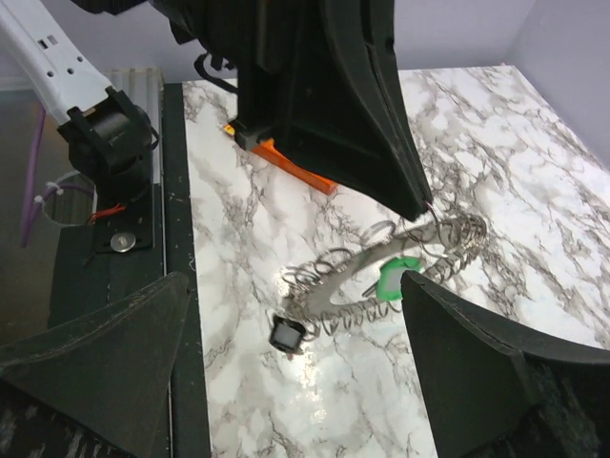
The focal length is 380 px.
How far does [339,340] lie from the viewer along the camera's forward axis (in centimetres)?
43.2

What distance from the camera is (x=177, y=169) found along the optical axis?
1.835ft

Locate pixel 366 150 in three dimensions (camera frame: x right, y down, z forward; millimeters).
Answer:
(28, -39, 181)

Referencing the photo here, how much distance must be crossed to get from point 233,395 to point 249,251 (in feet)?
0.58

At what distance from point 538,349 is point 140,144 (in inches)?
18.00

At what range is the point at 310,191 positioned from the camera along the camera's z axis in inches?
21.87

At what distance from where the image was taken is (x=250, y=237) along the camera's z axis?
1.641 ft

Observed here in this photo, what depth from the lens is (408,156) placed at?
0.18 meters

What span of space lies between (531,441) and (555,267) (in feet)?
1.80

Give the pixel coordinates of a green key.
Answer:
[396, 280]

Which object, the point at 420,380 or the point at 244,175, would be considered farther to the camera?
the point at 244,175

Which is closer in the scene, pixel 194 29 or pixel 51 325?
pixel 194 29

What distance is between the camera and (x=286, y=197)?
544 millimetres

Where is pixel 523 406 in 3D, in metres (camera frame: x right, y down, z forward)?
(0.038, 0.031, 0.065)

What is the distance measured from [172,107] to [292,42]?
542 mm

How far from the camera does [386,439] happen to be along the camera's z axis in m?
0.38

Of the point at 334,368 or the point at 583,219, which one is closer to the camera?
the point at 334,368

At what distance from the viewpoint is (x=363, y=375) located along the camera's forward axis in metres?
0.41
